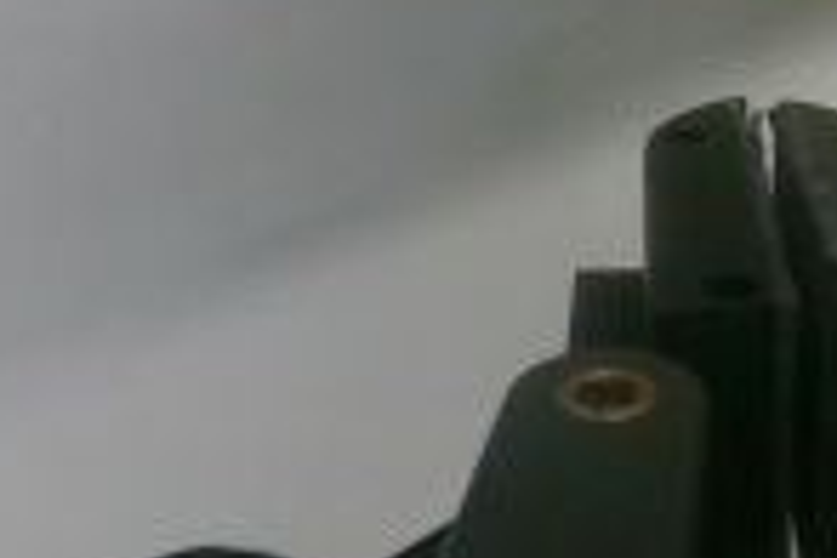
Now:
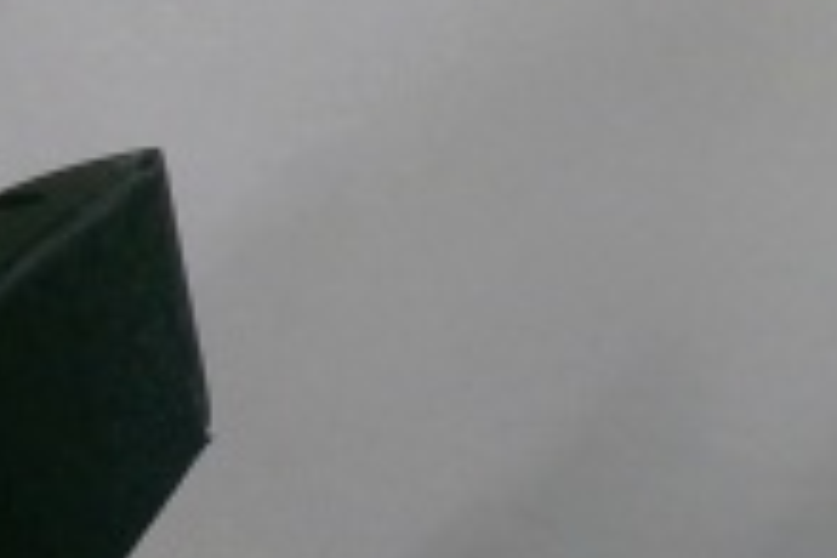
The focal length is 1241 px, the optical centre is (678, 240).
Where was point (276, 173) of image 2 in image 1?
out of view
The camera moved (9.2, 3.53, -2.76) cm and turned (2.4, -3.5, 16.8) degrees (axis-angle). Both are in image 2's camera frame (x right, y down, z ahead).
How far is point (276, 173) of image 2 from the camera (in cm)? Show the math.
Match in image 1: out of view, so can't triangulate
Depth by eye ≈ 15.5 cm
